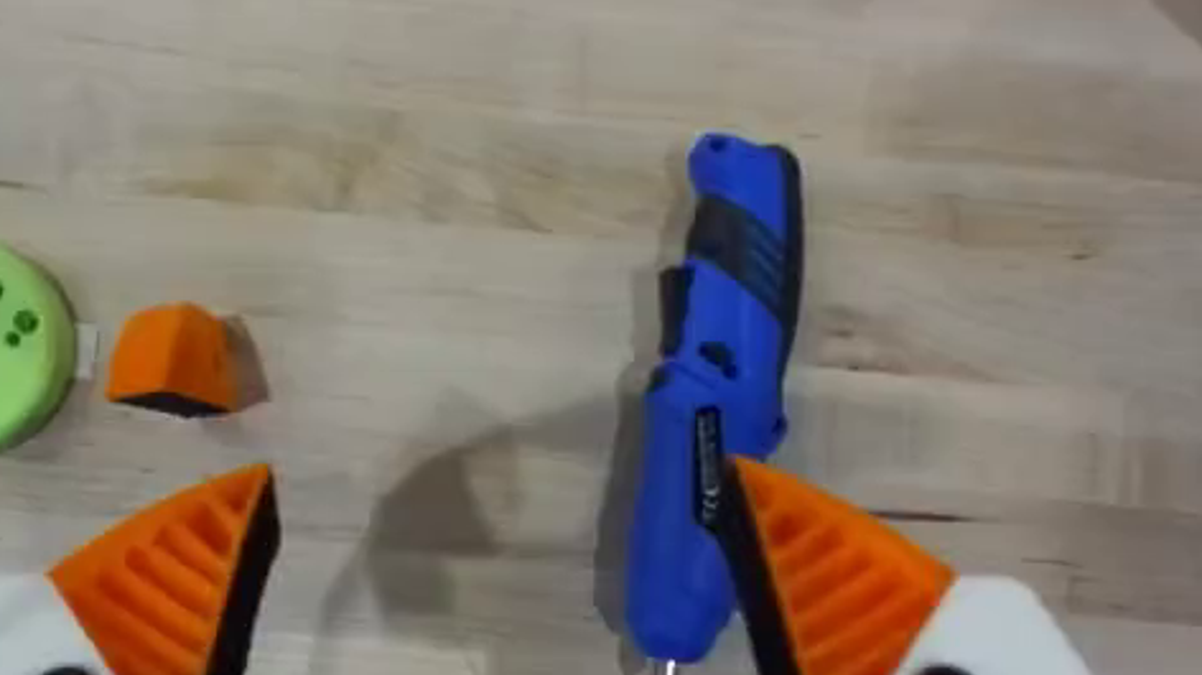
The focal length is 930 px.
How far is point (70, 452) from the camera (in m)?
0.39
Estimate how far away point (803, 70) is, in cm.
39.8
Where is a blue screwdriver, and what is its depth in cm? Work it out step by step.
Location: (729, 296)
Opposite edges: (645, 421), (781, 437)
Size in the image = √((781 - 645)² + (437 - 421)²) = 137 px
Real size ≈ 5.3 cm
Distance = focal length · real size / size in the image = 930 · 5.3 / 137 = 36.0 cm
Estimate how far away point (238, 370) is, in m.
0.39
